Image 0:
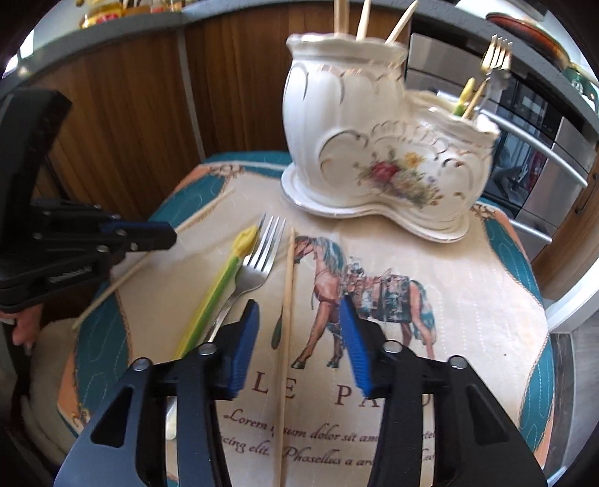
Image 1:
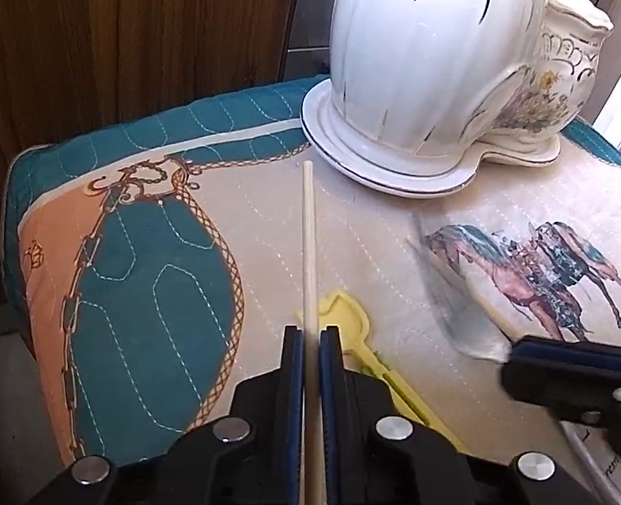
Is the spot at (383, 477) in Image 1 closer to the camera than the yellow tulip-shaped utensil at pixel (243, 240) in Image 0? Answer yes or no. Yes
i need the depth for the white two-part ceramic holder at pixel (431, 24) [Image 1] 0.15 metres
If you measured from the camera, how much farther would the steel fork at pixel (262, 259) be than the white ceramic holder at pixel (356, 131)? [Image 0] 0.05 metres
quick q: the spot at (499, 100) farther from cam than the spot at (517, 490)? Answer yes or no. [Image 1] Yes
